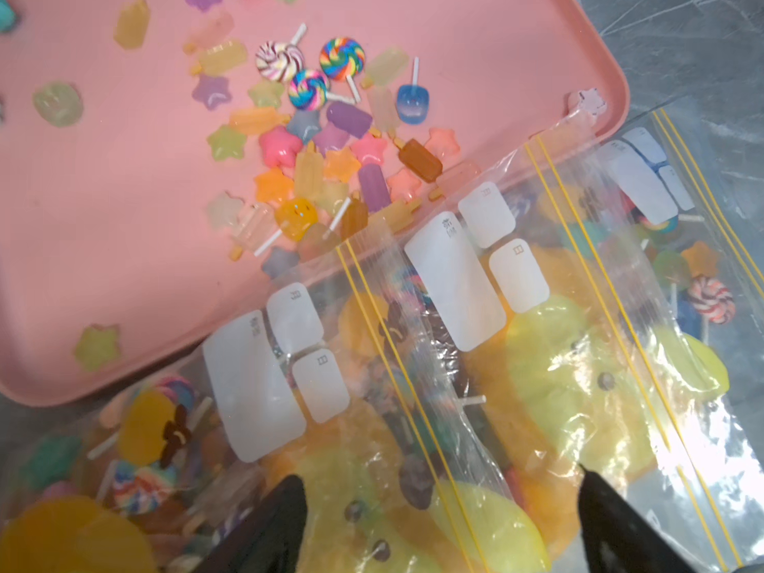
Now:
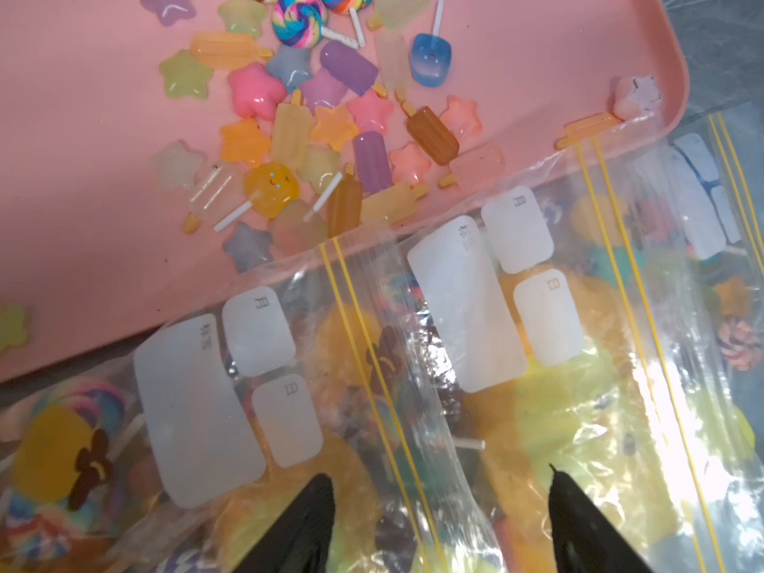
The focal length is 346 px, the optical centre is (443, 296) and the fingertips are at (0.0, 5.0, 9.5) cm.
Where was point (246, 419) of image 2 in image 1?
[289, 388]
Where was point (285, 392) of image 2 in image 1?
[318, 363]
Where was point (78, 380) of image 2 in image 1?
[160, 375]
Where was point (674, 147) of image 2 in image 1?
[622, 140]
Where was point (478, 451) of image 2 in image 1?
[480, 405]
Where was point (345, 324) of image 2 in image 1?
[360, 306]
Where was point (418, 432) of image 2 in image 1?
[428, 391]
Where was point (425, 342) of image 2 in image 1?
[426, 315]
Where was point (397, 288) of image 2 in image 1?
[401, 278]
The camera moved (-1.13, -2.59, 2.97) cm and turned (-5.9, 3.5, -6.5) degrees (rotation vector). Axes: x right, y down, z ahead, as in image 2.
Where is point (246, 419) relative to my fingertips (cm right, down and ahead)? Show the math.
Same point in image 1: (289, 388)
Lens distortion: small
With the camera's turn undone = (289, 388) rotated by (5.9, -3.5, 6.5) degrees = (259, 334)
Parallax in y = 334 − 419 = -85 px
Pixels from centre = 334 − 296 = 38 px
Depth = (focal length × move down − pixels from centre × move ahead) / parallax = (346 × (-2.59) − 38 × 2.97) / (-85) = (-896.14 − 112.86) / (-85) = -1009 / (-85) = 11.9 cm
Right of the camera ≈ -6.8 cm
Down from the camera ≈ 4.0 cm
From the fingertips = (right, down, depth) − fingertips = (-6.8, 4.0, 11.9) − (0.0, 5.0, 9.5) = (-6.8, -1.0, 2.4) cm
Would the fingertips close on that exact spot? no
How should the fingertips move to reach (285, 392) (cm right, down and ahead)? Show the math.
Same point in image 1: (318, 363)
Lens distortion: small
With the camera's turn undone = (318, 363) rotated by (5.9, -3.5, 6.5) degrees = (290, 312)
Parallax in y = 312 − 392 = -80 px
Pixels from centre = 312 − 296 = 16 px
Depth = (focal length × move down − pixels from centre × move ahead) / parallax = (346 × (-2.59) − 16 × 2.97) / (-80) = (-896.14 − 47.52) / (-80) = -943.66 / (-80) = 11.8 cm
Right of the camera ≈ -5.4 cm
Down from the camera ≈ 3.1 cm
From the fingertips = (right, down, depth) − fingertips = (-5.4, 3.1, 11.8) − (0.0, 5.0, 9.5) = (-5.4, -1.9, 2.3) cm
Would the fingertips close on that exact spot? no
